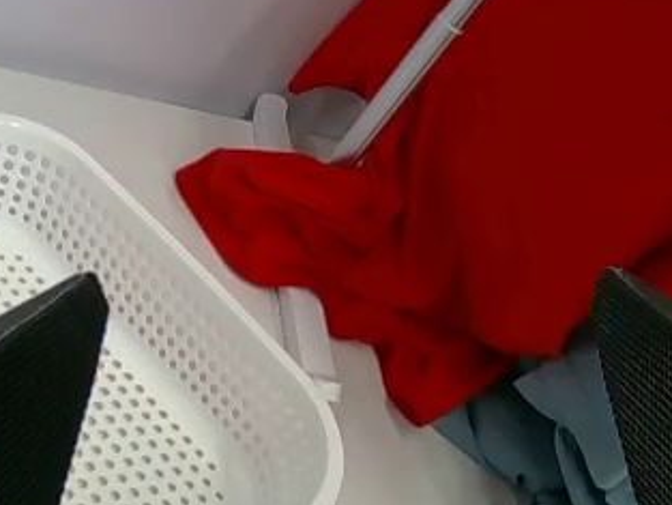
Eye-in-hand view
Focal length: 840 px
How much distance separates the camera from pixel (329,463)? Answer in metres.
About 0.504 metres.
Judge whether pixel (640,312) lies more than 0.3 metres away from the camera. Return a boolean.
False
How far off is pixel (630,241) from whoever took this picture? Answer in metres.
0.543 metres or so.
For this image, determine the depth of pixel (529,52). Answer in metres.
It's roughly 0.595 metres from the lens.
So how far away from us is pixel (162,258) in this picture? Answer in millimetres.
Depth: 568 millimetres.
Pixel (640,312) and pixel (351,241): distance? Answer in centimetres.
Just about 59.1 centimetres.
